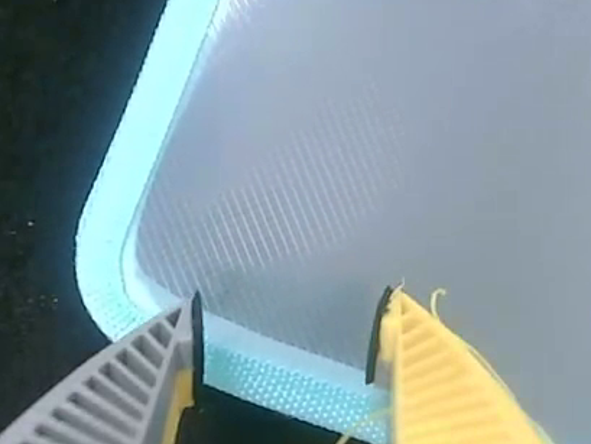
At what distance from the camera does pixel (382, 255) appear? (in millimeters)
155 millimeters or so.

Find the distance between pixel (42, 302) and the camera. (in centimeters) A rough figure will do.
It's about 15 centimeters away.

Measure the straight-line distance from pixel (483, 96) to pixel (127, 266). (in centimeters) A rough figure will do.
9 centimeters or so.

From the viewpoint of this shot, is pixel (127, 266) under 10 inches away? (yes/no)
yes

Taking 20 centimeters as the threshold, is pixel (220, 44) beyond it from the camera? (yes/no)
no

